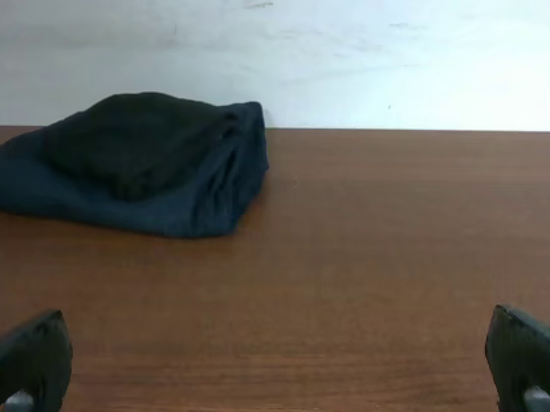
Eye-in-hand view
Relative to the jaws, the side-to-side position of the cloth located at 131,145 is 15.4 cm left.
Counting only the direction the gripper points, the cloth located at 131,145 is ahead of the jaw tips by 33.6 cm.
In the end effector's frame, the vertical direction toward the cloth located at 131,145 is down.
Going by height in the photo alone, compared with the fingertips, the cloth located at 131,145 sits higher.
